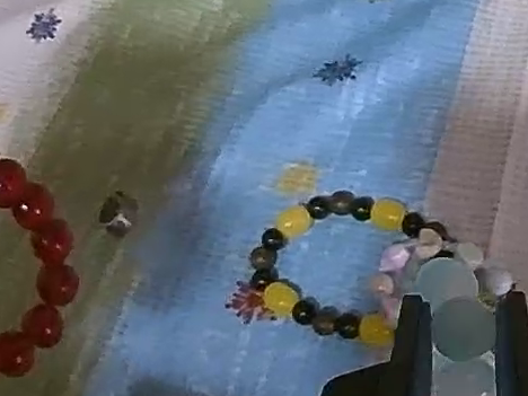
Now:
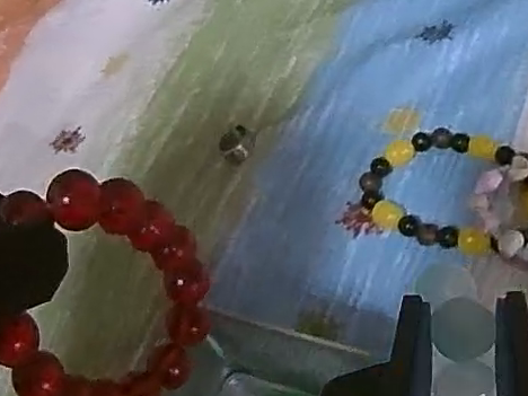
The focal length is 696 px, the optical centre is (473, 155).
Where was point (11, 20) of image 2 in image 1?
out of view
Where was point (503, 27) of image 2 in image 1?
[414, 61]
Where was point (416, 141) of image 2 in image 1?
[313, 208]
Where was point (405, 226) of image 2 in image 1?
[300, 312]
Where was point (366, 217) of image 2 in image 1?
[258, 300]
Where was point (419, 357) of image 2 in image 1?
on the gripper
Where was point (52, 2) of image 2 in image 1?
out of view
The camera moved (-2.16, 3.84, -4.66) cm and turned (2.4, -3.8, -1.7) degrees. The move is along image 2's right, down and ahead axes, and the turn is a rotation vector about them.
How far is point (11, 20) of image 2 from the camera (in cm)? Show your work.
In image 1: out of view, so can't triangulate
Depth by eye ≈ 41.6 cm
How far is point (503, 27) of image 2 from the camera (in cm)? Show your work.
In image 1: (414, 61)
Lens distortion: small
With the camera's turn undone = (414, 61) rotated by (-2.4, 3.8, 1.7) degrees = (463, 90)
Parallax in y = 90 − 27 = 63 px
Pixels from centre = 90 − 155 = -65 px
Depth = (focal length × move down − pixels from centre × move ahead) / parallax = (696 × 3.84 − (-65) × (-4.66)) / 63 = (2672.64 − 302.9) / 63 = 2369.74 / 63 = 37.6 cm
